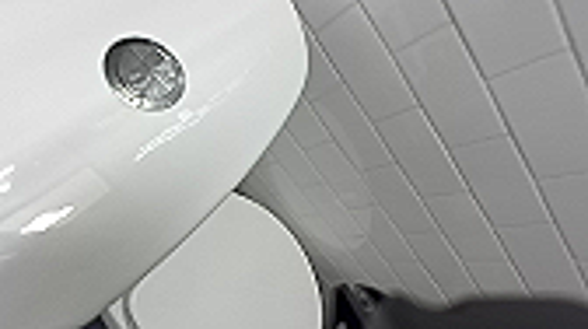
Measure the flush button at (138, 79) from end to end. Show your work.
Actual size ≈ 4.9 cm
Edge pixels: (121, 97), (166, 52)
Size in pixels = √((166 - 121)² + (97 - 52)²) = 64 px
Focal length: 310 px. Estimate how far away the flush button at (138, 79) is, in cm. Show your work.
Depth = focal length × actual size / size in pixels = 310 × 4.9 / 64 = 23.7 cm
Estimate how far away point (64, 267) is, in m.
0.191
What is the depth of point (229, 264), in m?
0.637
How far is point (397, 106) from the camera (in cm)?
42.7
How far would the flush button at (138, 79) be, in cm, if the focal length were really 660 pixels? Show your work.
Depth = focal length × actual size / size in pixels = 660 × 4.9 / 64 = 50.5 cm
